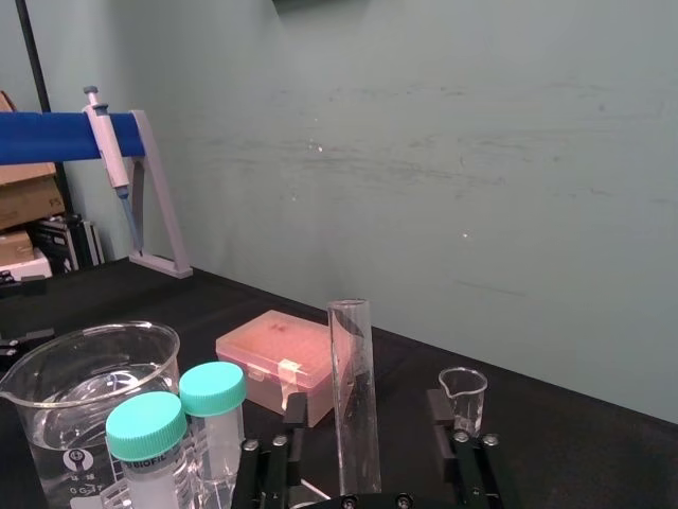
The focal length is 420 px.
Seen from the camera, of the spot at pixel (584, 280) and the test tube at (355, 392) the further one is the spot at pixel (584, 280).
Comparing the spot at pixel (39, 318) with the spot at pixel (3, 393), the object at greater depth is the spot at pixel (39, 318).
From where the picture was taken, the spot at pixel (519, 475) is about 31.4 cm away.
